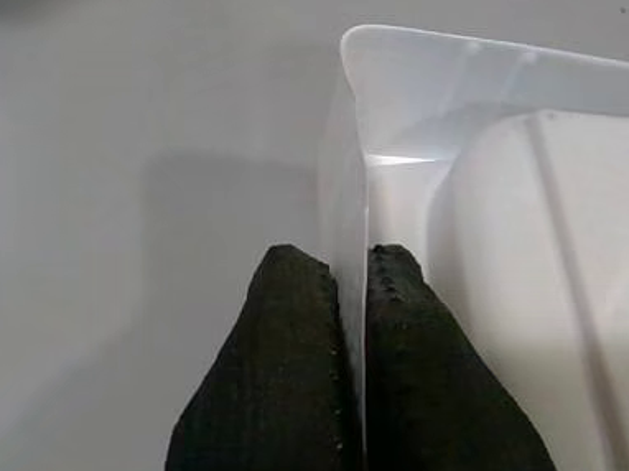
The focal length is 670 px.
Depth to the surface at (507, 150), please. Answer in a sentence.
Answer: Along the camera's viewing axis, the surface at (507, 150) is 10.7 cm out.
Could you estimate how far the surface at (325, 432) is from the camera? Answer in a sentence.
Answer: Looking through the camera, the surface at (325, 432) is about 6.0 cm away.
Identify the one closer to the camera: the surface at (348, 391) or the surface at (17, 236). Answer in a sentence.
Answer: Between the surface at (17, 236) and the surface at (348, 391), the nearer to the camera turns out to be the surface at (348, 391).
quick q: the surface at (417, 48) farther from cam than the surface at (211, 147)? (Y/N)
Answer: N
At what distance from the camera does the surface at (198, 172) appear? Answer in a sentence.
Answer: Along the camera's viewing axis, the surface at (198, 172) is 12.9 cm out.
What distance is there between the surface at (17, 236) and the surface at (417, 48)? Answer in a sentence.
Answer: The segment joining the surface at (17, 236) and the surface at (417, 48) has a length of 7.7 cm.
